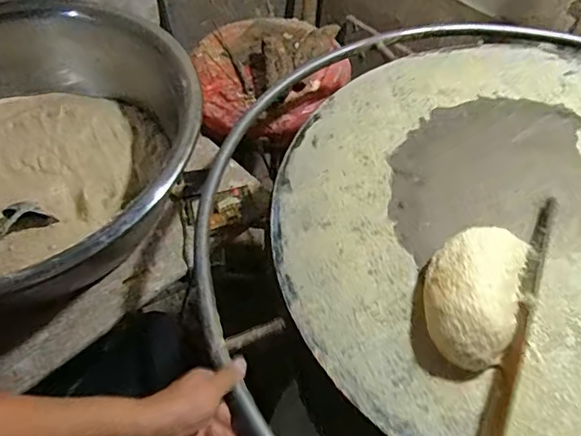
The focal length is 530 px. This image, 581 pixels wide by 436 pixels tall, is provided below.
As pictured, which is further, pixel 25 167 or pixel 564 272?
pixel 25 167

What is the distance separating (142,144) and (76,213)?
18.1 cm

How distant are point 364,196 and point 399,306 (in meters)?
0.151

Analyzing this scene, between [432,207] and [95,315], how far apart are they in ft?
1.683

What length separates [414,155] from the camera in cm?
67.8

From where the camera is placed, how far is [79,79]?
1.021m

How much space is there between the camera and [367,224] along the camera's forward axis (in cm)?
62.2

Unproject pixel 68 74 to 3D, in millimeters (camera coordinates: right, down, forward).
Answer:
(-424, -274, 1013)

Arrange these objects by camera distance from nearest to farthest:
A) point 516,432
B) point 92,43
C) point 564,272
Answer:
point 516,432 < point 564,272 < point 92,43

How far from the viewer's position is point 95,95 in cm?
103.5

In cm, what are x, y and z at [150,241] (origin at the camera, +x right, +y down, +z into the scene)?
(-22.7, 3.8, 85.9)

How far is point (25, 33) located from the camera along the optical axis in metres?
0.964

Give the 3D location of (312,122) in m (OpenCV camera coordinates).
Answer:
(0.030, -0.130, 0.724)

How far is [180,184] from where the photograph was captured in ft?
3.032

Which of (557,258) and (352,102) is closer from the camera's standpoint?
(557,258)

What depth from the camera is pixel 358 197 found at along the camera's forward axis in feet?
2.119

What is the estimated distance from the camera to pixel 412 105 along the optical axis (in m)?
0.737

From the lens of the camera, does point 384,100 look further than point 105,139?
No

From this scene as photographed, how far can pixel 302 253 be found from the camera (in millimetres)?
601

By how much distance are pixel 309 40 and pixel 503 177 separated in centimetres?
50.2

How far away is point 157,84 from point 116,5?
0.546 feet

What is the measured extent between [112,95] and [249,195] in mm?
360

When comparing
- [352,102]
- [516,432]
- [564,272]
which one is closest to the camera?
[516,432]
